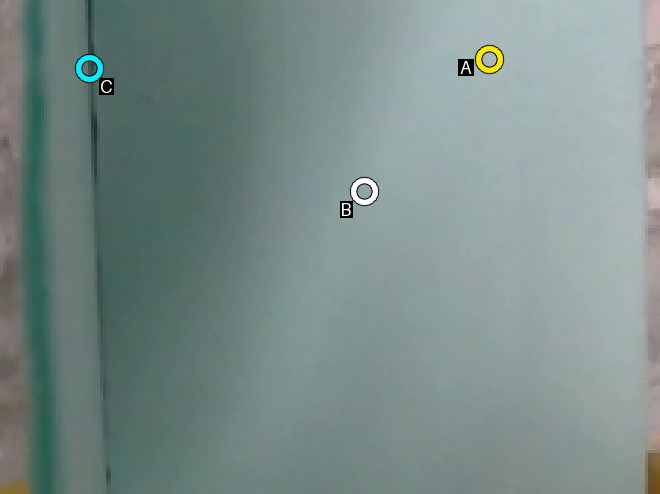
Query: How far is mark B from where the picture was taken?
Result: 6.4 cm
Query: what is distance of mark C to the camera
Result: 6.2 cm
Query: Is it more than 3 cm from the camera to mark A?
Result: yep
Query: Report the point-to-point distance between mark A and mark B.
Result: 1.3 cm
